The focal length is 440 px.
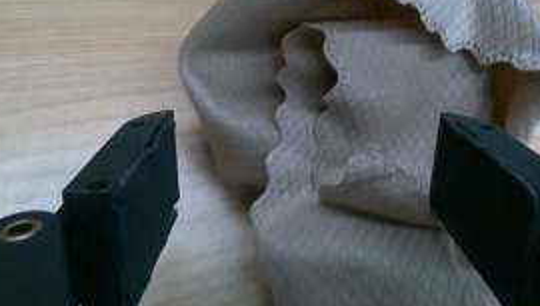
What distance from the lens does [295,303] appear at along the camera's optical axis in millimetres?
96

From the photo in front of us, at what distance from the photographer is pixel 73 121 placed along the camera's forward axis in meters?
0.14

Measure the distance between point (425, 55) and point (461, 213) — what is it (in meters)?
0.04

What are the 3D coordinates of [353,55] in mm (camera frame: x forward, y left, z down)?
(107, -21, -25)

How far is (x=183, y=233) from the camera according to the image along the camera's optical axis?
0.418 ft

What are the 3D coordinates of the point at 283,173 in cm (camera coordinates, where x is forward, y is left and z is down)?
(10.7, -0.3, 0.5)

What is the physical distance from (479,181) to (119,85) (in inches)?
4.60

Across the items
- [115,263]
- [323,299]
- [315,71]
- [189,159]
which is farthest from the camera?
[189,159]

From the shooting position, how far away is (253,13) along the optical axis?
108 millimetres

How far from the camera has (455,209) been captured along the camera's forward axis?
0.290 ft

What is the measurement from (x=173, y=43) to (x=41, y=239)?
0.11 metres

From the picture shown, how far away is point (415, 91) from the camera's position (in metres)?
0.10

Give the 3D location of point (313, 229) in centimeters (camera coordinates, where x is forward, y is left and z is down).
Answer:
(9.9, -1.0, 1.7)

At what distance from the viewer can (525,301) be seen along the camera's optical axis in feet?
0.23

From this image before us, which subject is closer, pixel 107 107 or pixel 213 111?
pixel 213 111

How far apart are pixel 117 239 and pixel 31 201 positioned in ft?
0.23

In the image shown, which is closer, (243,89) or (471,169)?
(471,169)

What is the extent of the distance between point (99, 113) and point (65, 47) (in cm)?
3.2

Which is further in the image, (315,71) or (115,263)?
(315,71)

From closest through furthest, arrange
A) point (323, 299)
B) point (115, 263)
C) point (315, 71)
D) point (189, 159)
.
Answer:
point (115, 263) → point (323, 299) → point (315, 71) → point (189, 159)

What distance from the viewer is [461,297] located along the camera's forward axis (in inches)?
3.57

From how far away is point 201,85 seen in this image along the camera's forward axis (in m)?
0.12

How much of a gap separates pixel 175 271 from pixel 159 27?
9.3 centimetres
